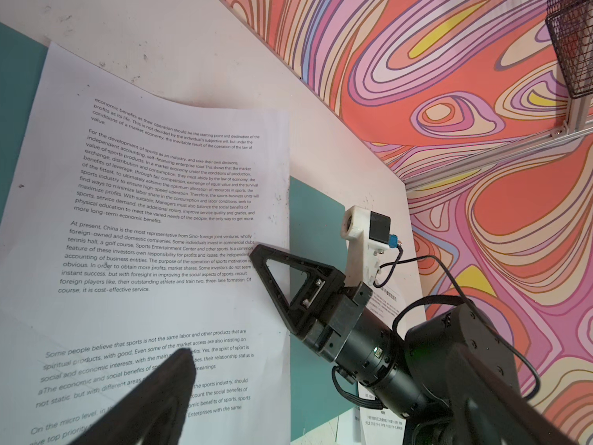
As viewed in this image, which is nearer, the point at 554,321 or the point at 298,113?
the point at 298,113

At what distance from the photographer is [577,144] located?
63.2 cm

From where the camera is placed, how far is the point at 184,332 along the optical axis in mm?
245

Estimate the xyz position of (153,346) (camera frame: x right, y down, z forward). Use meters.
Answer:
(-0.115, 0.094, 0.226)

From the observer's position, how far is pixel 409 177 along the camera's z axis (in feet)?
2.934

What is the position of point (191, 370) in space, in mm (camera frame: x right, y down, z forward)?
(-37, 49, 98)

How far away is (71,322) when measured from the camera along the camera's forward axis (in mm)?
194

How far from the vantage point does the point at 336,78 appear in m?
0.540

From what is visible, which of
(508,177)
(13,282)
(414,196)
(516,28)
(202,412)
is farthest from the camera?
(414,196)

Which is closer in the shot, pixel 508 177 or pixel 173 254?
pixel 173 254

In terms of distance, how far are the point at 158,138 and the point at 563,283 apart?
0.875m

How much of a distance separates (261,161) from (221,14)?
0.740 ft

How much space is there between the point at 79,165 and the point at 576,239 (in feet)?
3.077

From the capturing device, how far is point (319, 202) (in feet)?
1.487

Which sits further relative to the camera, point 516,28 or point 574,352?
point 574,352

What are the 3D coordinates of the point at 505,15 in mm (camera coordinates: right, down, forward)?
(367, -341, 424)

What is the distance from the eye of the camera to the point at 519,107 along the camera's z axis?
0.603 meters

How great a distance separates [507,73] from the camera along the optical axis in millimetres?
526

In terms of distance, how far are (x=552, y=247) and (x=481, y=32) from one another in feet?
1.723

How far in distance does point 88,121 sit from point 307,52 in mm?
394

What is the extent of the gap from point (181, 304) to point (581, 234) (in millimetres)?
870

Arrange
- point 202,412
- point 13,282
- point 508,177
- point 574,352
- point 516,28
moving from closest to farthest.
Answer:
1. point 13,282
2. point 202,412
3. point 516,28
4. point 574,352
5. point 508,177

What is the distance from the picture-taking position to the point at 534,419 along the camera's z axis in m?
0.060
